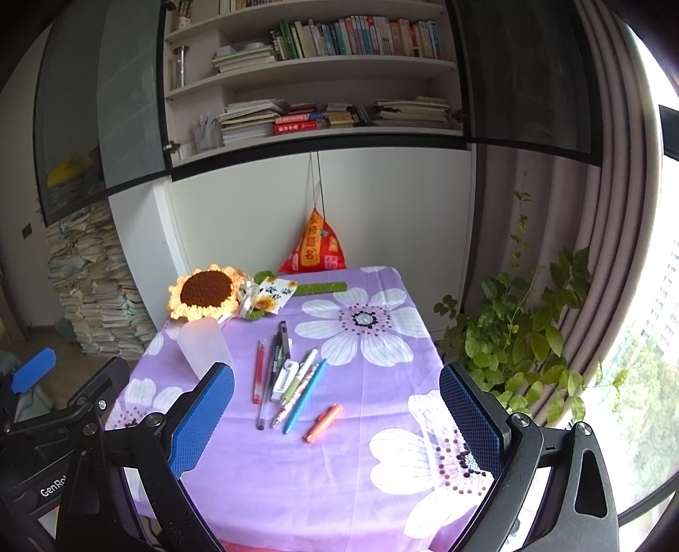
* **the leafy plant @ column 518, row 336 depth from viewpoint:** 0.529 m
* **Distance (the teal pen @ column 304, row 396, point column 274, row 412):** 0.051 m
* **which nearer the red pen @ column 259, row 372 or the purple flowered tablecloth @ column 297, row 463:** the purple flowered tablecloth
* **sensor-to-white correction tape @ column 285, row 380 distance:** 0.374 m
